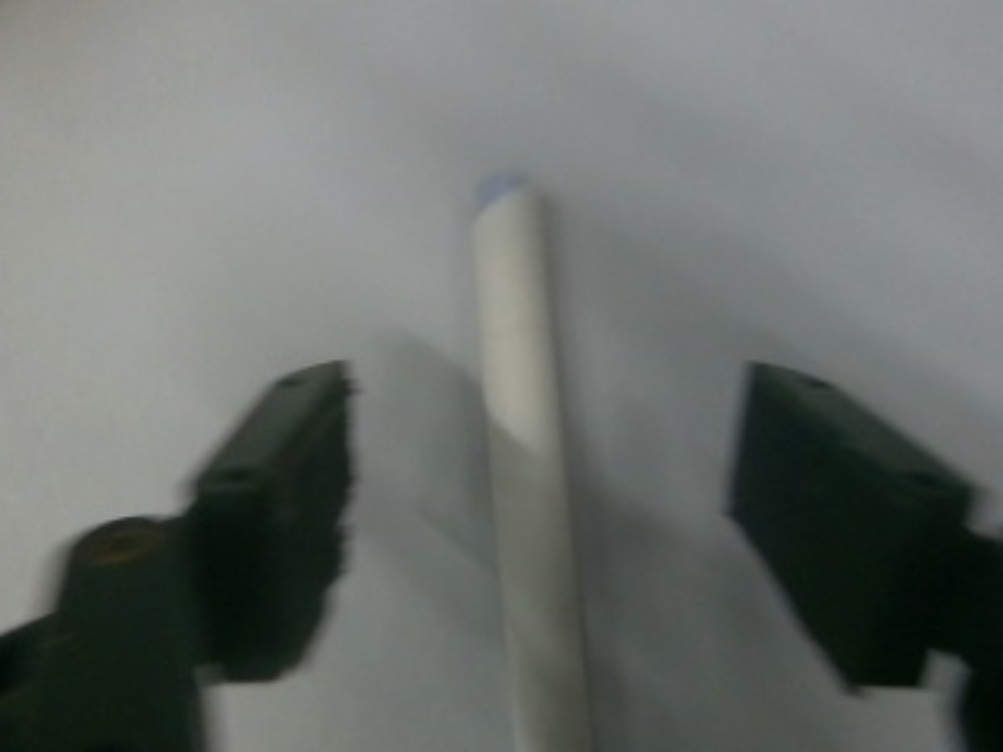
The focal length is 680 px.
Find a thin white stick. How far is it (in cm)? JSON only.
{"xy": [525, 437], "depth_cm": 12.2}
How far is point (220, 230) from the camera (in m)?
0.134
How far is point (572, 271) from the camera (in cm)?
12.9
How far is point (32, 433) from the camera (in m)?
0.131
